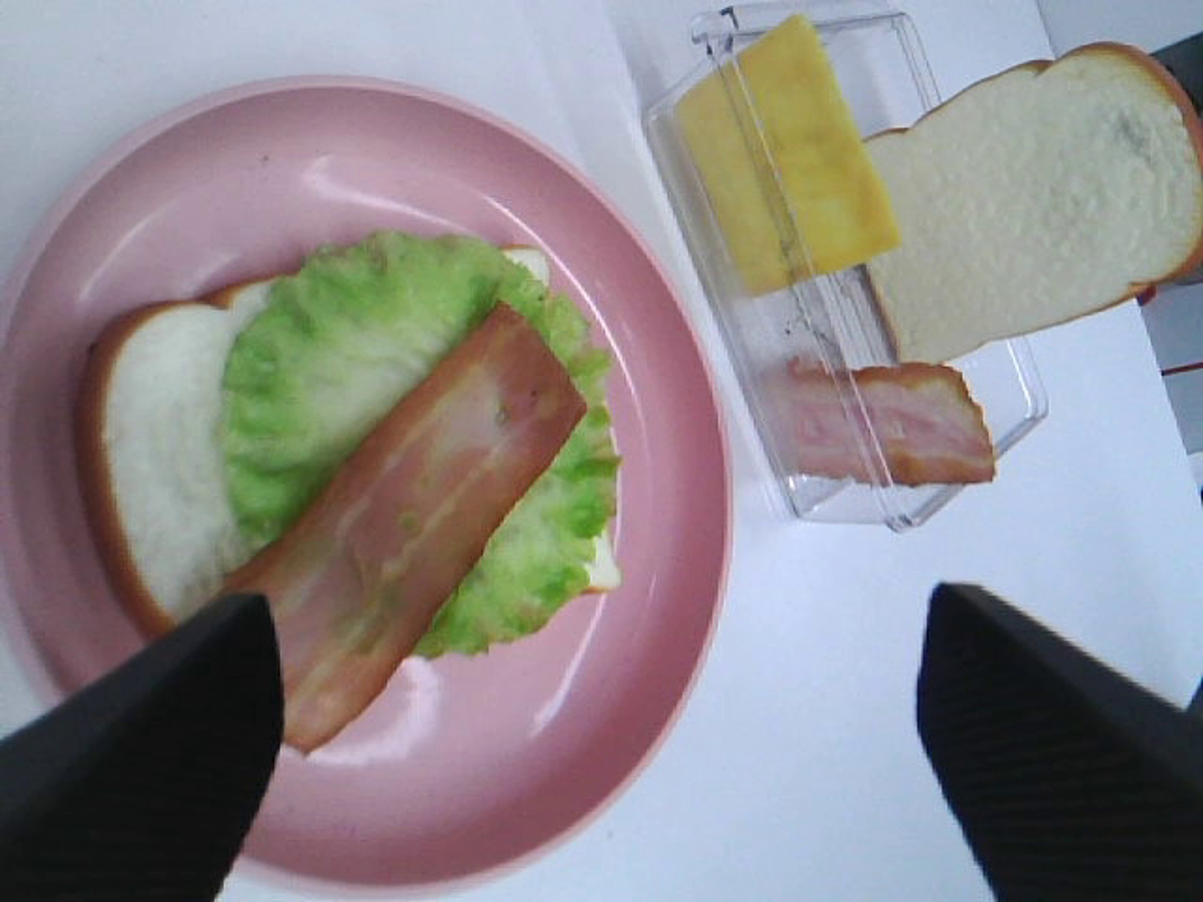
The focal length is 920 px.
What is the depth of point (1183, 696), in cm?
58.1
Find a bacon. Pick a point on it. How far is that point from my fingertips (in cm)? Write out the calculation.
Where the fingertips would meet: at (597, 653), depth: about 12.1 cm
Bacon: at (358, 581), depth: about 21.7 cm
Forward = object depth - fingertip depth = 21.7 - 12.1 = 9.6 cm
Right of the fingertips: about -5.6 cm
Down from the fingertips: about 0.8 cm
Distance = sqrt(forward^2 + right^2 + down^2) = sqrt(9.6^2 + (-5.6)^2 + 0.8^2) = 11.1 cm
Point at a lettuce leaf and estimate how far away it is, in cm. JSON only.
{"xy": [352, 329], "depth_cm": 23.5}
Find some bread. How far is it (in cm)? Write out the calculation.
Pixel: (1046, 192)
Edge pixels: (994, 76), (1073, 317)
Span in pixels = sqrt((1073 - 994)^2 + (317 - 76)^2) = 254 px
True span: about 10.0 cm
Distance from the camera = focal length * true span / span in pixels = 920 * 10.0 / 254 = 36.2 cm
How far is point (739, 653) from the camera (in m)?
0.343
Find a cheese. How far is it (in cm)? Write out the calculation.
Pixel: (833, 188)
Edge pixels: (737, 61), (829, 271)
Span in pixels = sqrt((829 - 737)^2 + (271 - 61)^2) = 229 px
True span: about 7.7 cm
Distance from the camera = focal length * true span / span in pixels = 920 * 7.7 / 229 = 30.9 cm
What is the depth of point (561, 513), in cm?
26.7
